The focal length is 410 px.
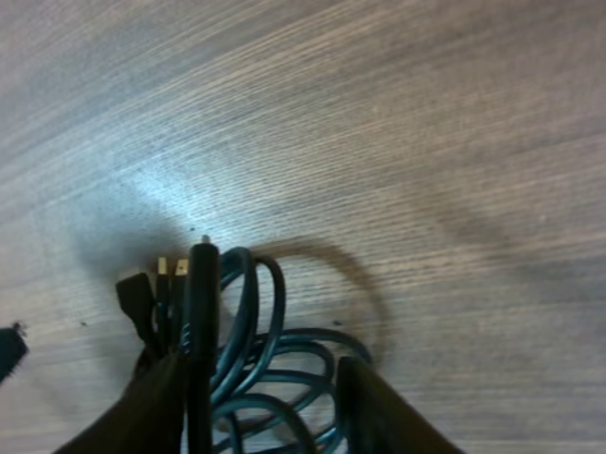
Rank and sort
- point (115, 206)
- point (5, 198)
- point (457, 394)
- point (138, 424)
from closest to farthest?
point (138, 424)
point (457, 394)
point (115, 206)
point (5, 198)

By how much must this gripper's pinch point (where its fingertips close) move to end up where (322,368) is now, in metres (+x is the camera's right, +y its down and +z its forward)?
(0.019, 0.045, 0.137)

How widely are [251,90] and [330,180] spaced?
0.071 metres

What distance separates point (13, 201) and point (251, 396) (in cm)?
24.3

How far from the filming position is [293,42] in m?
0.226

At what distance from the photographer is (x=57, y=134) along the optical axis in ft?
0.924

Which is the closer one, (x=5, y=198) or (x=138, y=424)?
(x=138, y=424)

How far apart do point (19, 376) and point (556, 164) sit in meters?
0.390

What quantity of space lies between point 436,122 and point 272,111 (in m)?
0.088

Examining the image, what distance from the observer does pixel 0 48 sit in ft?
0.966

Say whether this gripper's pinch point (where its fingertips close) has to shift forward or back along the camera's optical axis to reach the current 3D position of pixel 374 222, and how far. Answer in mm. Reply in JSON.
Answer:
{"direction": "forward", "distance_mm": 124}

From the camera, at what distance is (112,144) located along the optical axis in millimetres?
267

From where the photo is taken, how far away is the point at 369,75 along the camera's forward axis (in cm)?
21.5

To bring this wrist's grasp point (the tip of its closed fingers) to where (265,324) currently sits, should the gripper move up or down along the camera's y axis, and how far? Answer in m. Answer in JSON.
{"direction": "down", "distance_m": 0.023}

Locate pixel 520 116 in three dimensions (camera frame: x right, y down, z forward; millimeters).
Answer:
(99, -51, 196)

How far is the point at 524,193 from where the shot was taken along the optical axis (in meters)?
0.198

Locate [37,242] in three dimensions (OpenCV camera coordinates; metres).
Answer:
(-0.203, 0.012, 0.294)

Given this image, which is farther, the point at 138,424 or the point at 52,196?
the point at 52,196

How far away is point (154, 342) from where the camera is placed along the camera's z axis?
231 mm

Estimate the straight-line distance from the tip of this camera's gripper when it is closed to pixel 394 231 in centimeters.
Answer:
13.8

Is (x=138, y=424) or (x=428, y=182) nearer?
(x=138, y=424)

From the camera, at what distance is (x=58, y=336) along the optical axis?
293mm

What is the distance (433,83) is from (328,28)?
2.48 inches

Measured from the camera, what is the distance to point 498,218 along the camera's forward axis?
0.202m

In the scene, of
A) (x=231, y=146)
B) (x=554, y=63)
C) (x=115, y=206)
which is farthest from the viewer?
(x=115, y=206)

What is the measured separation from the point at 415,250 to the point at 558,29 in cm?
11.6

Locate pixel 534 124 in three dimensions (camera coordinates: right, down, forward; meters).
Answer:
(0.105, -0.047, 0.195)
